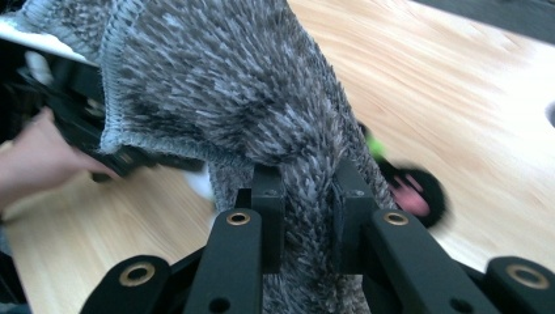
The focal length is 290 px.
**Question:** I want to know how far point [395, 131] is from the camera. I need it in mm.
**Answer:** 308 millimeters.

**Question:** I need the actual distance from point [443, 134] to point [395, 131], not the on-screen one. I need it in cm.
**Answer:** 4.6 centimeters.

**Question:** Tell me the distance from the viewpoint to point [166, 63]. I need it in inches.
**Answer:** 3.1 inches.

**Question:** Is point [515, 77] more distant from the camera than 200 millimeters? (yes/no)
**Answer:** Yes.

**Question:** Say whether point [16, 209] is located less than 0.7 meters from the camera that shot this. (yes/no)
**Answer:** Yes.

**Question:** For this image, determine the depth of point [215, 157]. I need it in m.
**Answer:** 0.101 meters.

